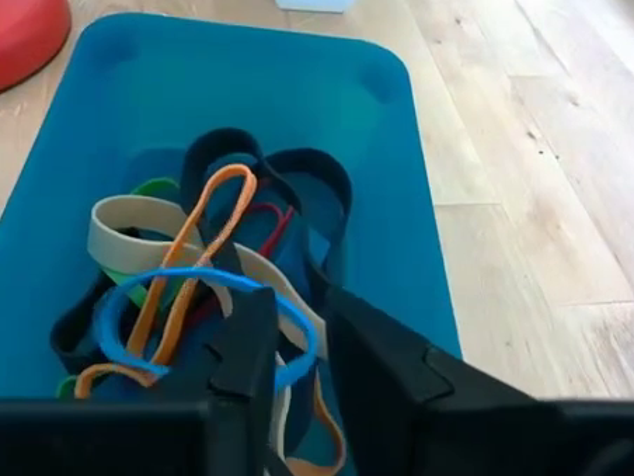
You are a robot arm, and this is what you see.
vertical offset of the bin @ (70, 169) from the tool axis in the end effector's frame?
0.7 in up
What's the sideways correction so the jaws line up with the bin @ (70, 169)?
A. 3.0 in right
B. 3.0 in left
B.
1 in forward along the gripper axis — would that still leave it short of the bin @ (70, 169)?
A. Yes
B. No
A.
